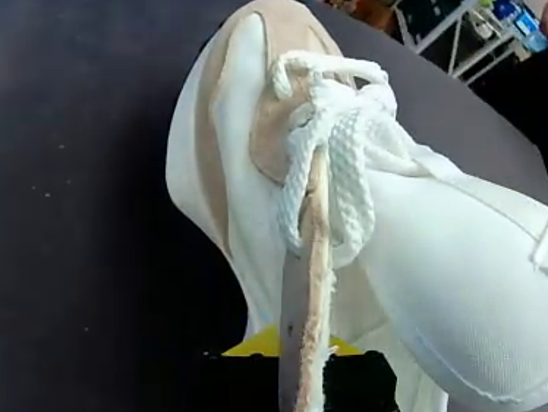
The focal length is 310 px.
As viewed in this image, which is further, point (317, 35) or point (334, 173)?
point (317, 35)

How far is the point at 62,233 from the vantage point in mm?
183

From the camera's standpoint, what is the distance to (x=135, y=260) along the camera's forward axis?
19.8 centimetres

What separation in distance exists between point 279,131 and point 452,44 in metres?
2.166

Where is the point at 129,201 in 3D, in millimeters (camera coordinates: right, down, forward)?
(-106, -3, 210)

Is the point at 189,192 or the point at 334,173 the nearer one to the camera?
the point at 334,173

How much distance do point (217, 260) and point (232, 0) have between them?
31.3 centimetres

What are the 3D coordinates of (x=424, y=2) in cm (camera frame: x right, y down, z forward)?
(105.5, -147.8, 168.8)

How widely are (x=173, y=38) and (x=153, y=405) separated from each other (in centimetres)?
32.2

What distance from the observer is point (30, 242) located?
17.0 cm

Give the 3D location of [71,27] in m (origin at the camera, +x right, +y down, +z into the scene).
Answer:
(-0.216, -0.184, 0.232)

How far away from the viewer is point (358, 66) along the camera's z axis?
11.0 centimetres

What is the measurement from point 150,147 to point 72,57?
0.438 ft

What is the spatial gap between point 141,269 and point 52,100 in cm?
16.7

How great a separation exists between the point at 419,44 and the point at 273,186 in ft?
6.991

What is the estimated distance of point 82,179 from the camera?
0.200 m

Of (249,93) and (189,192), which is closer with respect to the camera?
(249,93)

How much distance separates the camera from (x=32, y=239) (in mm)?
172

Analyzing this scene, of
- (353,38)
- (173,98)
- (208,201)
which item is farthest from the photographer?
(353,38)

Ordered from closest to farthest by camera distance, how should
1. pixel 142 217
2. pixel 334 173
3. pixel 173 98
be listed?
pixel 334 173
pixel 142 217
pixel 173 98

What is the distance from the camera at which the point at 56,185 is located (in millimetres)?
190

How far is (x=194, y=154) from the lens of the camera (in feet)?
0.422

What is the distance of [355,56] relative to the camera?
37.1cm
